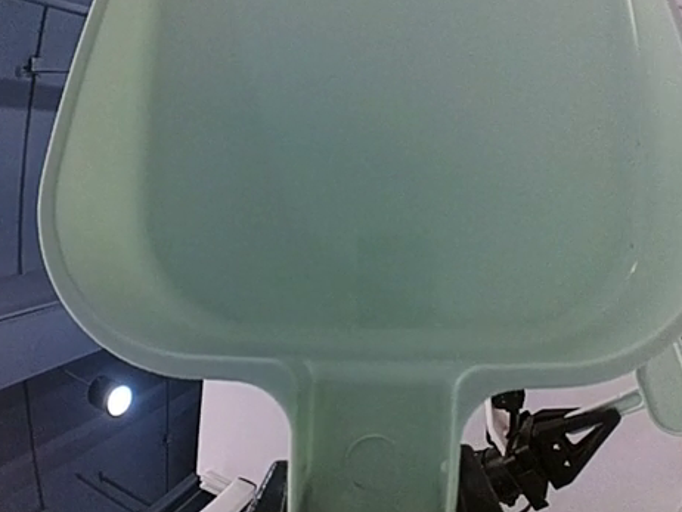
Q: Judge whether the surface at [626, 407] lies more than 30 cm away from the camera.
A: Yes.
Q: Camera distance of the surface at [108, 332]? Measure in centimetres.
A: Around 8.1 cm.
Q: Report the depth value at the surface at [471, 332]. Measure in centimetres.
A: Around 10.4 cm.
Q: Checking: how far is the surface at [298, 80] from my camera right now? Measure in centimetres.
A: Around 11.2 cm.
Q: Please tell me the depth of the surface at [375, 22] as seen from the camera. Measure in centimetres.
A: Around 10.9 cm.
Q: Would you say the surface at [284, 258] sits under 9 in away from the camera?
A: Yes.
